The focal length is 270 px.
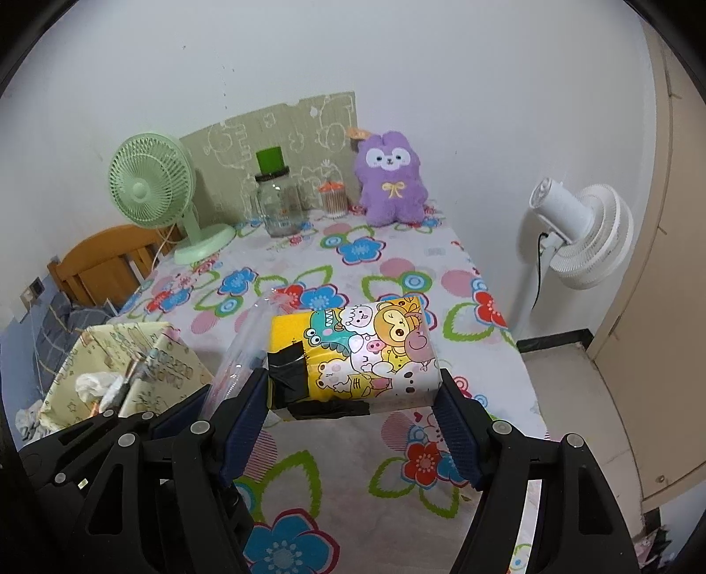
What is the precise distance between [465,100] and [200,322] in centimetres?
71.7

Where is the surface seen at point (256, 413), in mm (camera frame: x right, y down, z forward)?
(-37, 43, 94)

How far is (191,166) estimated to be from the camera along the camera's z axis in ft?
1.35

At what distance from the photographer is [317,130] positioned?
53.5 cm

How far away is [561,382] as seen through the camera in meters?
0.90

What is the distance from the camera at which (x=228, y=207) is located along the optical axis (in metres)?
0.66

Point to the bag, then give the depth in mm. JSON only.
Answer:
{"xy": [241, 349], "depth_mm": 139}

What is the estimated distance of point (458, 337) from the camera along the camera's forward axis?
0.955 ft

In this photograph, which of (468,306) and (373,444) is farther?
(468,306)

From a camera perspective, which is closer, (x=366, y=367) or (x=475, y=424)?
(x=475, y=424)

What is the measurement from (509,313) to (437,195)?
54.1 centimetres

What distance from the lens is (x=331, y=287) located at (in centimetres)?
39.4

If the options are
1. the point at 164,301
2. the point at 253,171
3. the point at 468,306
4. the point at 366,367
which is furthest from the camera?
the point at 253,171

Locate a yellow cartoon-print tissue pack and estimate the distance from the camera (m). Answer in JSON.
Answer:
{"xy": [358, 356], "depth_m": 0.114}

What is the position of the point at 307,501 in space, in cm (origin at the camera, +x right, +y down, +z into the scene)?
(-3.5, 16.4, 17.9)

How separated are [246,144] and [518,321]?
107.4cm

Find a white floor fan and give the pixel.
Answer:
(587, 234)

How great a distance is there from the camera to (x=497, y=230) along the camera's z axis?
67.9cm

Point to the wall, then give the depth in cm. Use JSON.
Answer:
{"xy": [456, 154], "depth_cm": 55.6}

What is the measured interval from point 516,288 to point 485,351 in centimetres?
68.8

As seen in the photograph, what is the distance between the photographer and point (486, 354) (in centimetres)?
26.7
